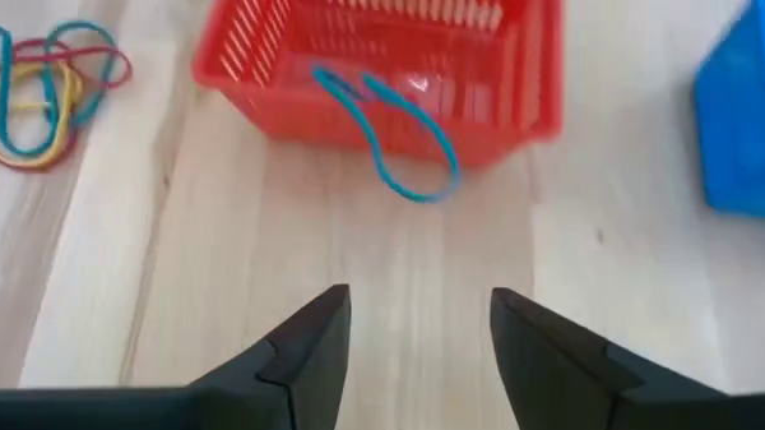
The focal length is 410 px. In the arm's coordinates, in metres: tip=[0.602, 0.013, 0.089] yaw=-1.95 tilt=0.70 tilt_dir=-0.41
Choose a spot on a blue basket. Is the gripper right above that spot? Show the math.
Blue basket: at (750, 121)
Where the gripper would land: (403, 334)
Offset right in the picture ~ 0.169 m
Offset up in the picture ~ 0.099 m
Picture right, in the arm's axes = (cos(yaw), sin(yaw)) = (cos(-1.95), sin(-1.95)) = (-0.370, -0.929)
Picture up, in the arm's axes = (-sin(yaw), cos(yaw)) = (0.929, -0.370)
Move = offset right * picture right + offset up * picture up = 0.169 * (-0.370, -0.929) + 0.099 * (0.929, -0.370) = (0.029, -0.194) m
Goal = tip + move = (0.602, 0.013) + (0.029, -0.194) = (0.631, -0.181) m
Distance to move = sqrt(0.029**2 + (-0.194)**2) = 0.196 m
Lined up (within 0.02 m)? 0.196 >= 0.02, so no
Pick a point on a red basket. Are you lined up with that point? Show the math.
Red basket: at (381, 64)
Where the gripper would land: (403, 334)
Offset right in the picture ~ -0.010 m
Offset up in the picture ~ 0.147 m
Picture right, in the arm's axes = (cos(yaw), sin(yaw)) = (cos(-1.95), sin(-1.95)) = (-0.370, -0.929)
Picture up, in the arm's axes = (-sin(yaw), cos(yaw)) = (0.929, -0.370)
Move = offset right * picture right + offset up * picture up = -0.010 * (-0.370, -0.929) + 0.147 * (0.929, -0.370) = (0.140, -0.045) m
Goal = tip + move = (0.602, 0.013) + (0.140, -0.045) = (0.742, -0.032) m
Distance to move = sqrt(0.140**2 + (-0.045)**2) = 0.147 m
Lined up (within 0.02 m)? 0.147 >= 0.02, so no
